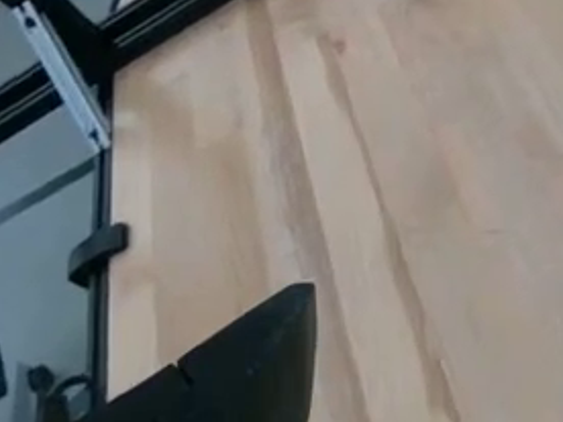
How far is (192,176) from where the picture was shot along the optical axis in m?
0.571

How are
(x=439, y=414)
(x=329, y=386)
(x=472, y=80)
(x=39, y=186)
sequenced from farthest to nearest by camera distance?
(x=39, y=186), (x=472, y=80), (x=329, y=386), (x=439, y=414)

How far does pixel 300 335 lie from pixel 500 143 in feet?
1.161

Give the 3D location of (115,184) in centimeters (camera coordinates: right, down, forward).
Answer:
(-14.7, -2.4, 62.6)

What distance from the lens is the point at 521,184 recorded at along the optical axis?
0.389m

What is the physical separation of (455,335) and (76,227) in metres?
2.053

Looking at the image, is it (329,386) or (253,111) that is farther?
(253,111)

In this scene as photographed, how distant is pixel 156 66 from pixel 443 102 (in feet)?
1.147

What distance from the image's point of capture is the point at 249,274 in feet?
1.566

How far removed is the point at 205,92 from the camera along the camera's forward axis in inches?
24.66

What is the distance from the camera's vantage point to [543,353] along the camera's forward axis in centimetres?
33.2

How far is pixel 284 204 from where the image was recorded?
1.616 ft

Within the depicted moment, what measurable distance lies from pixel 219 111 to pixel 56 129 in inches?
89.90

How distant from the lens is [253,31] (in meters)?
0.636

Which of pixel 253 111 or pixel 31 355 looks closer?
pixel 253 111

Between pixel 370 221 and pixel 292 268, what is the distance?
6.3 centimetres

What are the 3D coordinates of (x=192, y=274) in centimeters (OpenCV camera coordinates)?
(-6.4, 4.7, 50.9)

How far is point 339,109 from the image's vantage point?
0.514 meters

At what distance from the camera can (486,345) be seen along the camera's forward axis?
0.352 m

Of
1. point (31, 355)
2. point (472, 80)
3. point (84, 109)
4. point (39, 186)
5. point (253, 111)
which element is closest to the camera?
point (472, 80)

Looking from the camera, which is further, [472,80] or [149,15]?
[149,15]

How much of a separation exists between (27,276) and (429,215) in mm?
2084

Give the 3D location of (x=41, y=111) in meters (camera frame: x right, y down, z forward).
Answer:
(-0.260, -0.111, 0.769)
